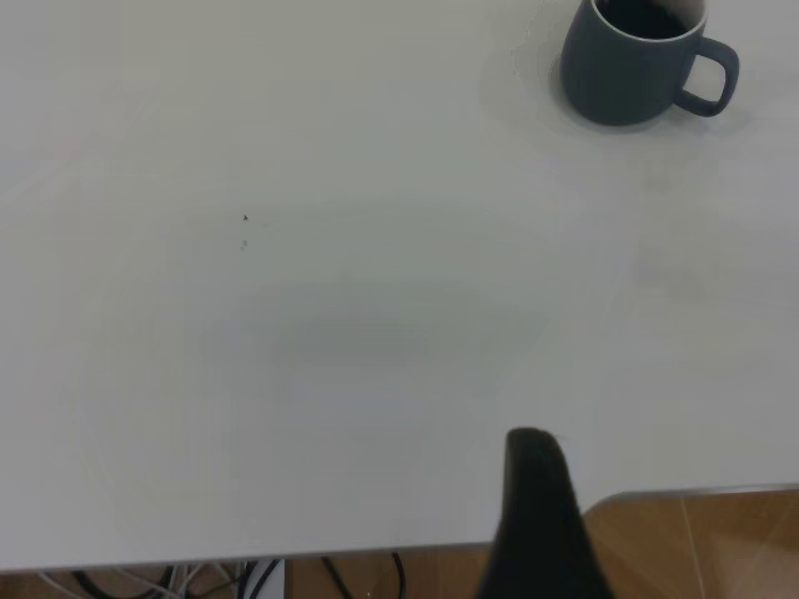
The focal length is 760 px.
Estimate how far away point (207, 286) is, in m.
0.524
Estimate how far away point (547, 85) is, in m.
0.602
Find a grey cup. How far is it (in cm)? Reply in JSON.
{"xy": [638, 63], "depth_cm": 51.7}
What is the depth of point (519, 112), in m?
0.590
